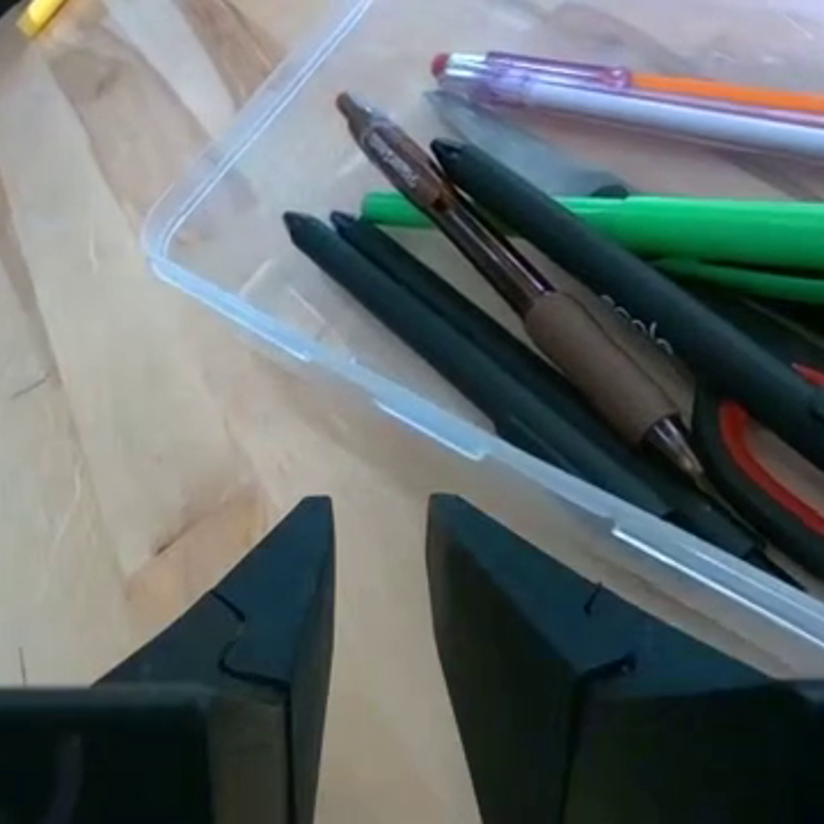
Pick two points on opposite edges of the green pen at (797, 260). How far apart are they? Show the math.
Physical span ≈ 1.6 cm
Opposite edges: (796, 297), (800, 201)
Span in the image = √((800 - 796)² + (297 - 201)²) = 96 px
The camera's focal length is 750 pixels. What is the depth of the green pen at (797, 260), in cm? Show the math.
Distance = focal length × physical span / span in the image = 750 × 1.6 / 96 = 12.5 cm
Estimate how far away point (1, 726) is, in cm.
3.4
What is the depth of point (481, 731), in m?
0.08
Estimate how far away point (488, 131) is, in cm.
20.4
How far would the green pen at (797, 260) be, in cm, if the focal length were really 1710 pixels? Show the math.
Distance = focal length × physical span / span in the image = 1710 × 1.6 / 96 = 28.5 cm
